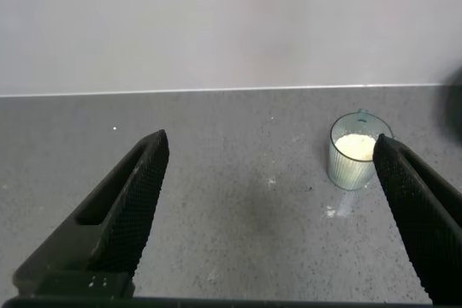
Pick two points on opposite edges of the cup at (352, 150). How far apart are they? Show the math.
Real size ~ 12.4 cm
Edge pixels: (335, 184), (371, 114)
Size in the image = sqrt((371 - 335)**2 + (184 - 114)**2) = 79 px
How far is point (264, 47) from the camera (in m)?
0.53
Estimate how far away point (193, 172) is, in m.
0.52
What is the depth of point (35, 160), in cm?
59.7
